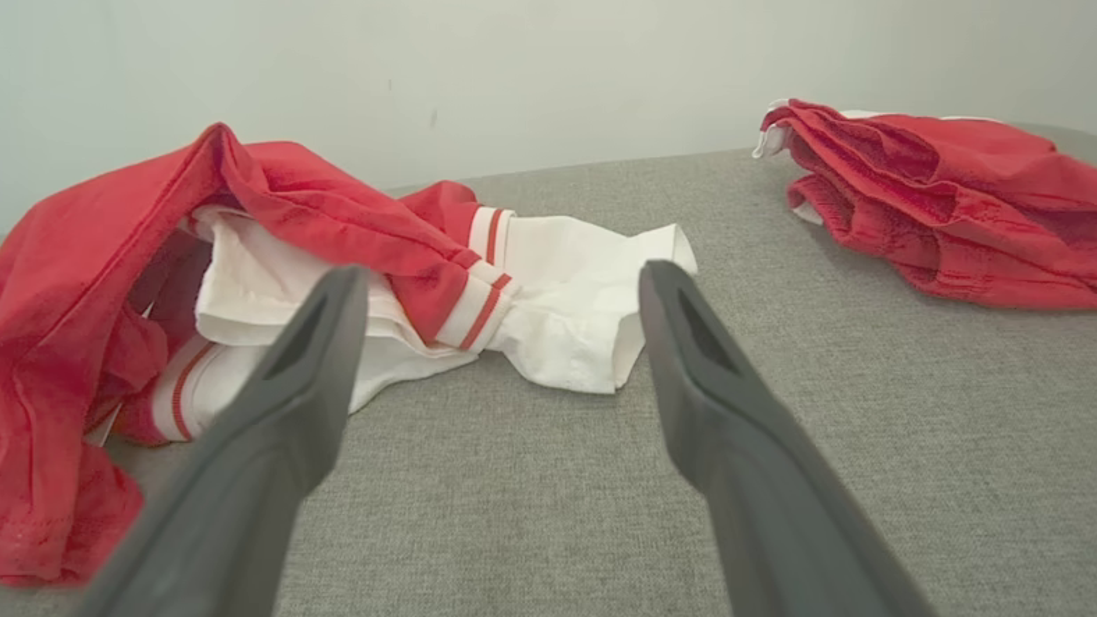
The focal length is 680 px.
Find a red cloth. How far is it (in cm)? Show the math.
Position in the image: (1005, 224)
Edges: (1012, 307), (1044, 140)
Apparent size = sqrt((1044 - 1012)^2 + (307 - 140)^2) = 170 px
Physical size ≈ 6.8 cm
Depth = focal length * physical size / apparent size = 680 * 6.8 / 170 = 27.2 cm
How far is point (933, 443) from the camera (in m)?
0.221
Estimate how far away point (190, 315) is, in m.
0.254
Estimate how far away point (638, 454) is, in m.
0.233
